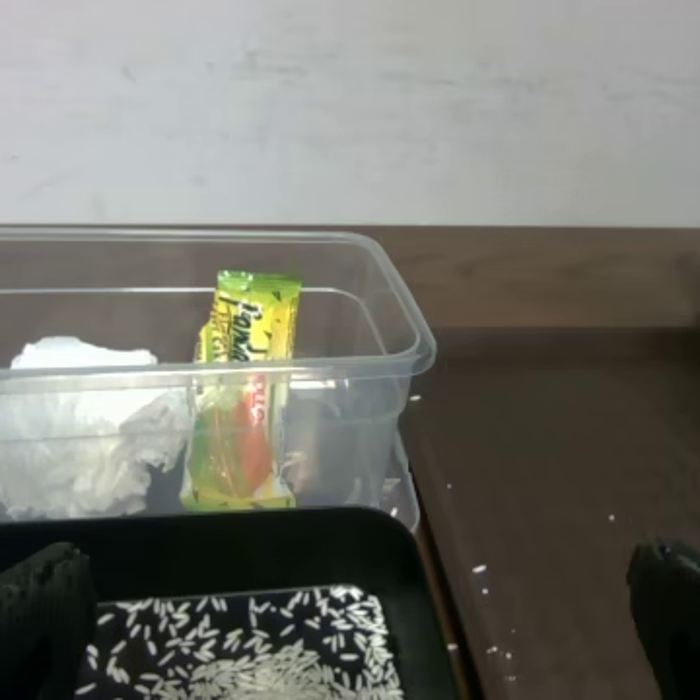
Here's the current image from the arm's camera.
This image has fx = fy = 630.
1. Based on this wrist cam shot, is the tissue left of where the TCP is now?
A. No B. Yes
B
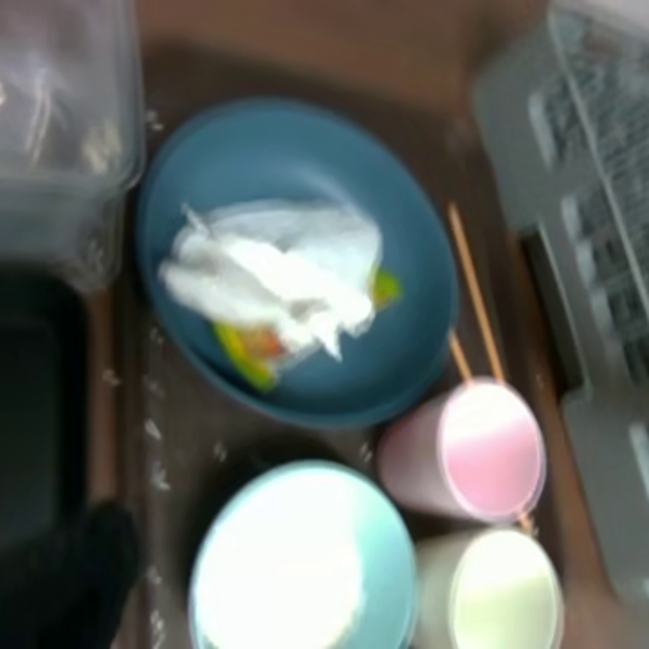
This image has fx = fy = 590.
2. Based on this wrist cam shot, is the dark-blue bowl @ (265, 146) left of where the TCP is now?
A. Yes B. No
A
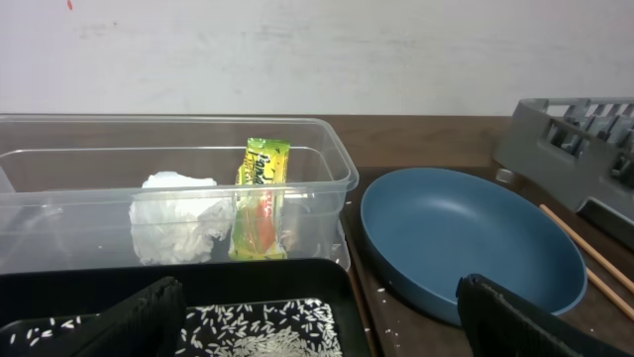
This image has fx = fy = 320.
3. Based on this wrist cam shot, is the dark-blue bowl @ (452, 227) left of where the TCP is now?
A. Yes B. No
B
